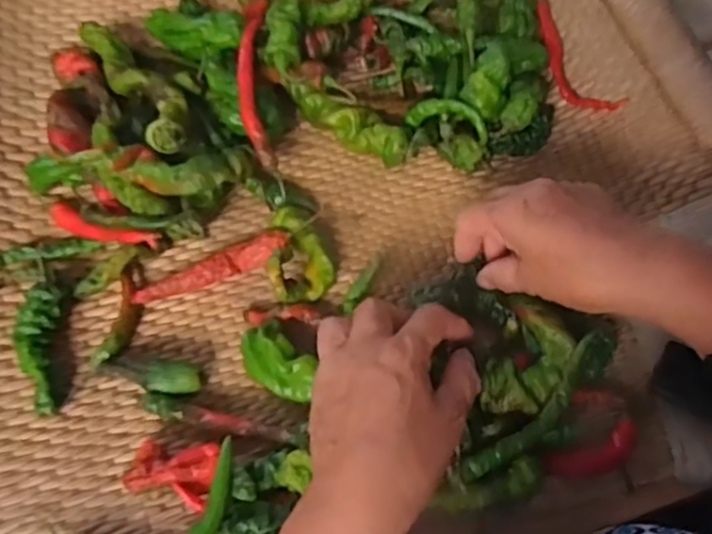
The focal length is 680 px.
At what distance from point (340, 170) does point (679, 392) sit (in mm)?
297

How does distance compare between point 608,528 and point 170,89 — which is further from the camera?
point 170,89

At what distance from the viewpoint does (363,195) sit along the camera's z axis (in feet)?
1.719

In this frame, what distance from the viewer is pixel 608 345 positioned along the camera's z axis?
0.412 metres

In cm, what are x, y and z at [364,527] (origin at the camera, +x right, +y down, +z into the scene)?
(0.7, 11.0, 29.9)

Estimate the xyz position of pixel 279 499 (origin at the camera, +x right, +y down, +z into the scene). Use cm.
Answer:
(-3.7, 12.3, 38.4)

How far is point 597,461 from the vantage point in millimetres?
373

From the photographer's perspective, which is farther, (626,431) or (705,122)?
(705,122)

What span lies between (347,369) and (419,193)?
203 mm

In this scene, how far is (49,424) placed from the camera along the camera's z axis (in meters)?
0.457

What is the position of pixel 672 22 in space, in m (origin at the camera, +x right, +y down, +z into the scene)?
(0.231, -0.179, 0.452)

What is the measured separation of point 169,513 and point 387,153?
0.882 feet

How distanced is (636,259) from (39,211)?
0.422 metres

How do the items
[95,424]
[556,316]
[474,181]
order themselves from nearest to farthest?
1. [556,316]
2. [95,424]
3. [474,181]

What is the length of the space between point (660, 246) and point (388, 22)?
31.0 cm

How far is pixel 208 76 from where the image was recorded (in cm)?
53.4

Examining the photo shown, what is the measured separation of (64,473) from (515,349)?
27.3 cm

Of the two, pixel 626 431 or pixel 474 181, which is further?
pixel 474 181

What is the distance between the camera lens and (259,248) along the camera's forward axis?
1.592ft

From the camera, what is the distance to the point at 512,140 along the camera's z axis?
19.87 inches

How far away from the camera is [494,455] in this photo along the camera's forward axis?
36.9 centimetres

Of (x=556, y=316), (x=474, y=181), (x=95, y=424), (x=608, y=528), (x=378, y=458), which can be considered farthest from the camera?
(x=474, y=181)

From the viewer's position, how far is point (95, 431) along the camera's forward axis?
453 millimetres
